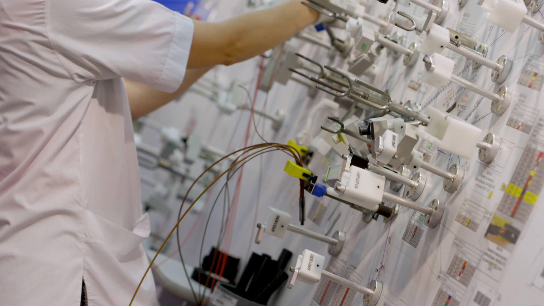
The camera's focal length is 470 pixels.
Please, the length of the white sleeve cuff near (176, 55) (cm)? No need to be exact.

End to end, the white sleeve cuff near (176, 55) spans about 14 cm.

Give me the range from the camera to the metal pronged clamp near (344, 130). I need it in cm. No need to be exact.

The scene depth at the metal pronged clamp near (344, 130) is 83 cm.

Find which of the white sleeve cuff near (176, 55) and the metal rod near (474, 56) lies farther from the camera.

Of the pair the white sleeve cuff near (176, 55) and the metal rod near (474, 56), the one farther out is the white sleeve cuff.

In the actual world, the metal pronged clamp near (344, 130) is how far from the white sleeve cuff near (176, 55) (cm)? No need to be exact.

The segment joining the metal pronged clamp near (344, 130) and the white sleeve cuff near (176, 55) has a length of 33 cm.

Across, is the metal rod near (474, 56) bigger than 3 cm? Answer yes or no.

No

